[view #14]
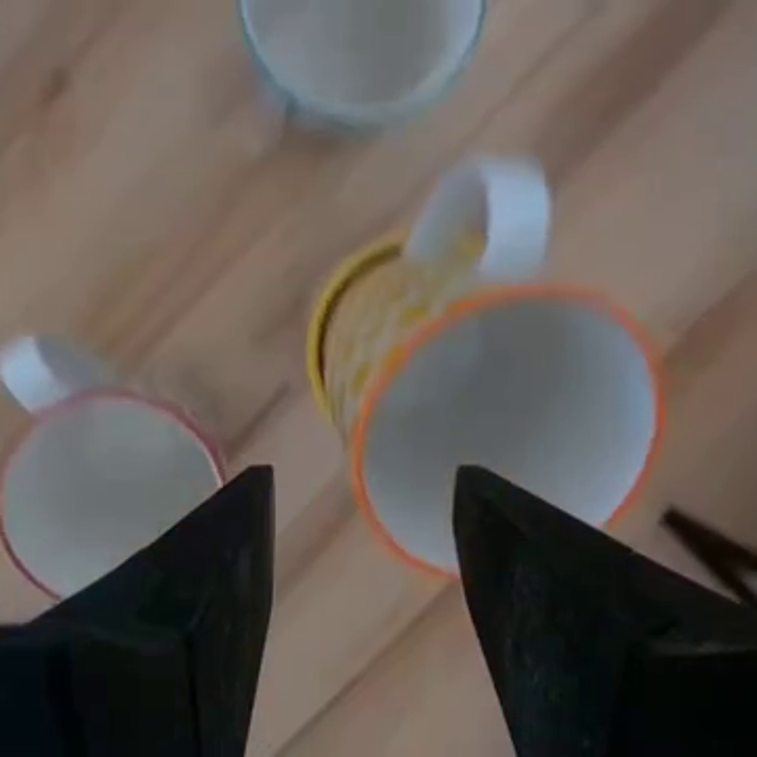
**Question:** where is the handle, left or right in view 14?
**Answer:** Left.

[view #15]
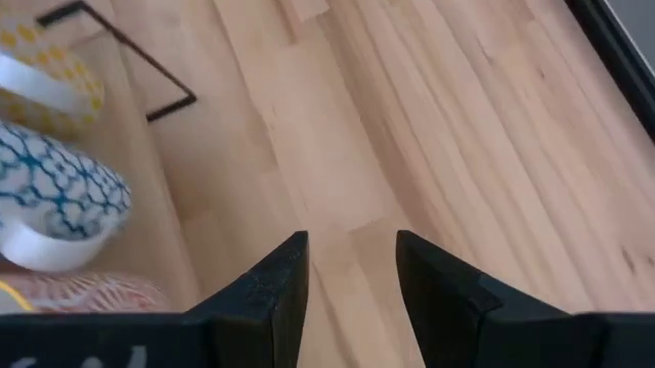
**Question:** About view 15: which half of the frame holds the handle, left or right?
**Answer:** Left.

